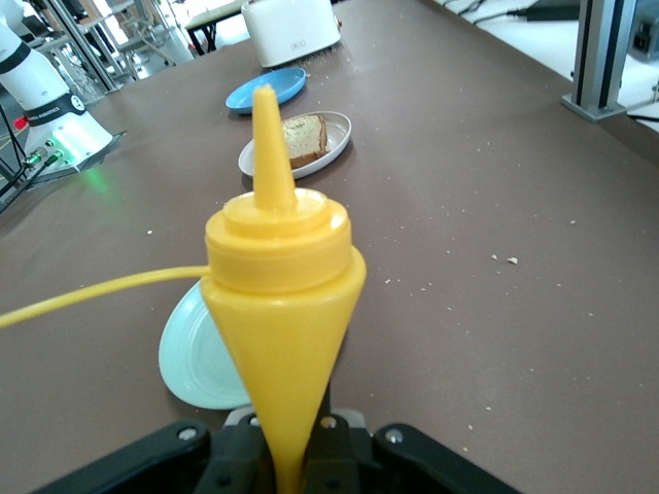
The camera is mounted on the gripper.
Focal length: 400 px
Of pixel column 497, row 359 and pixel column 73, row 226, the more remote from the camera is pixel column 73, row 226.
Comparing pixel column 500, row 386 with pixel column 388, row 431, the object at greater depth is pixel column 500, row 386.
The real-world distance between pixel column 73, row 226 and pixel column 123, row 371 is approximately 0.44 metres.
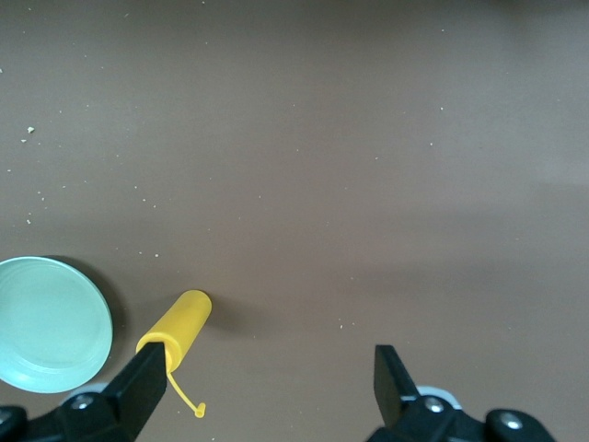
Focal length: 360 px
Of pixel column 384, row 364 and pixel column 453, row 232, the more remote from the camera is pixel column 453, row 232.
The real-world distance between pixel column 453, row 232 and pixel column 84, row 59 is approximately 0.53 metres.
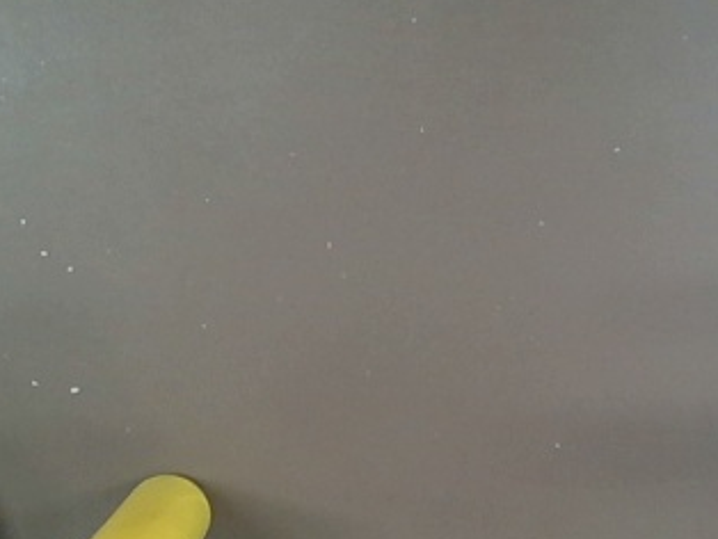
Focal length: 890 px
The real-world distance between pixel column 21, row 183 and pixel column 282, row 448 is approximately 0.20 metres.
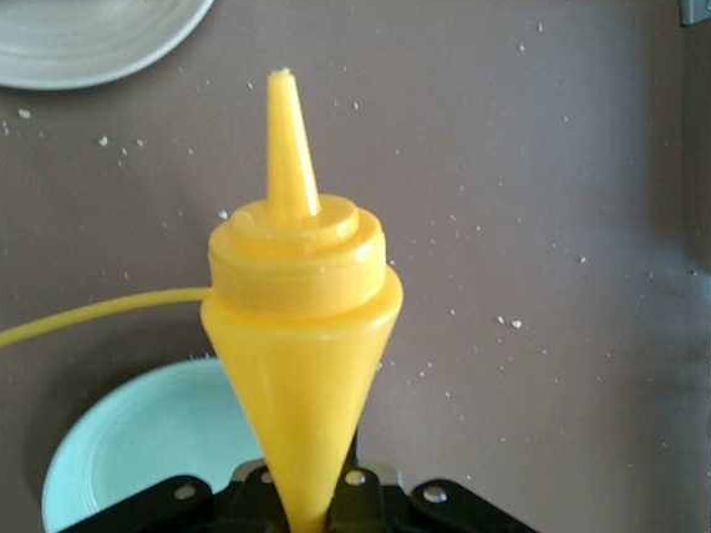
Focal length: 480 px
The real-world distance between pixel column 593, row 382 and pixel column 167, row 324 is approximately 0.38 metres.
